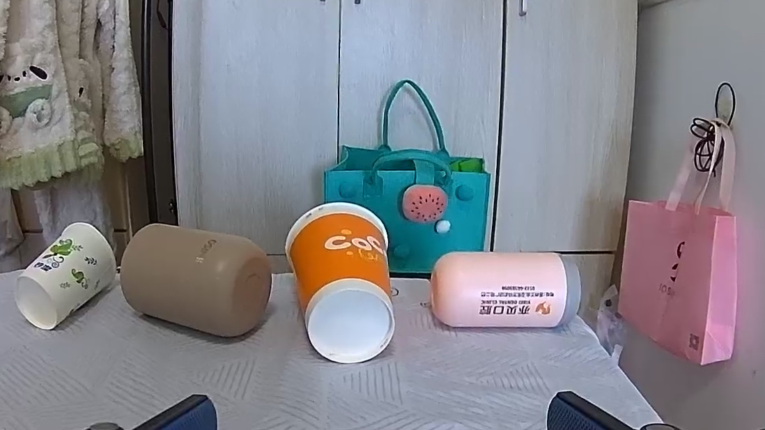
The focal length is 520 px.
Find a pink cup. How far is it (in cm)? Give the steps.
Pixel: (504, 289)
Edge pixels: (430, 290), (579, 290)
Span in the image = 579 - 430 = 149 px
Physical span ≈ 12.0 cm
Depth = focal length * physical span / span in the image = 520 * 12.0 / 149 = 41.9 cm
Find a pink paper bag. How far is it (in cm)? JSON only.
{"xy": [681, 283], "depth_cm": 83.3}
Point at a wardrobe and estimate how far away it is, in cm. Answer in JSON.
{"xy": [410, 4], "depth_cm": 96.6}
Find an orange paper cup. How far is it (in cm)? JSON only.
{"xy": [343, 279], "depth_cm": 34.6}
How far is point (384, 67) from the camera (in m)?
1.010
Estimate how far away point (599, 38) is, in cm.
102.9
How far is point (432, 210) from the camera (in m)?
0.901
